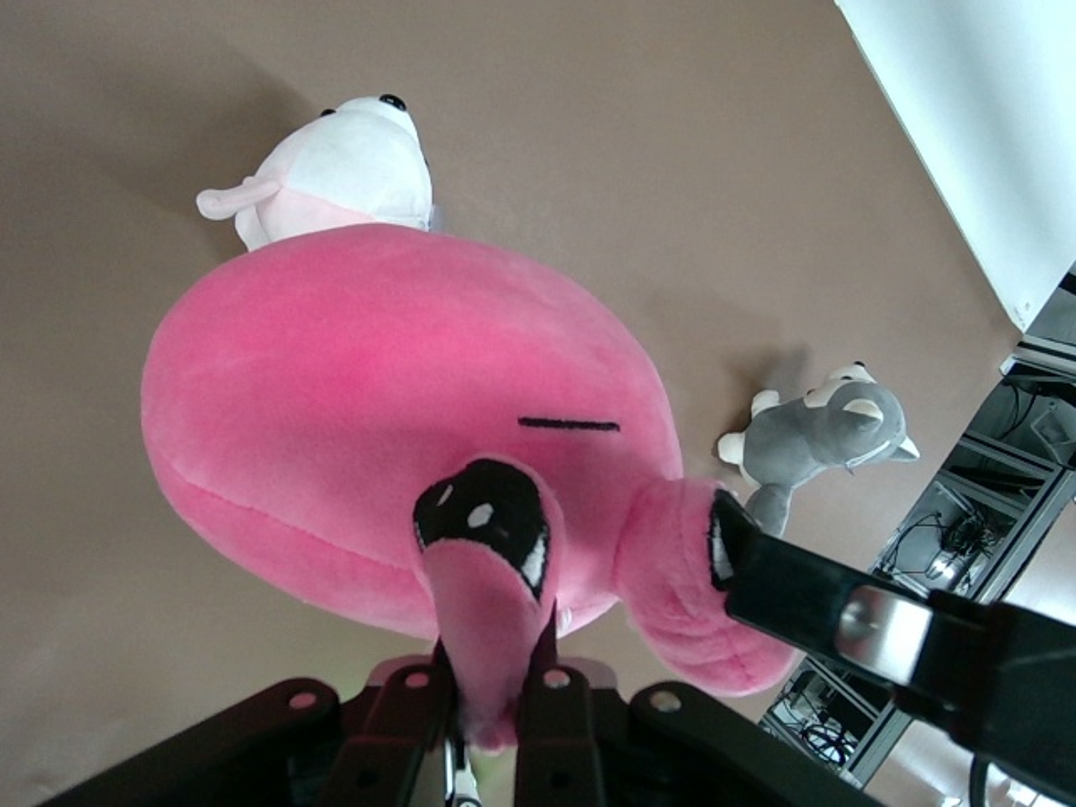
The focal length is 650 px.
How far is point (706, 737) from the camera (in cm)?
10.2
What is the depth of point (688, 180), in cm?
65.7
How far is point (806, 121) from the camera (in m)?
0.70
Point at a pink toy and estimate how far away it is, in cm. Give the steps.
Pixel: (397, 419)
Edges: (210, 276), (758, 689)
Span in the image = √((758 − 210)² + (689 − 276)²) = 686 px
Physical span ≈ 18.4 cm
Distance = focal length × physical span ÷ span in the image = 650 × 18.4 ÷ 686 = 17.4 cm
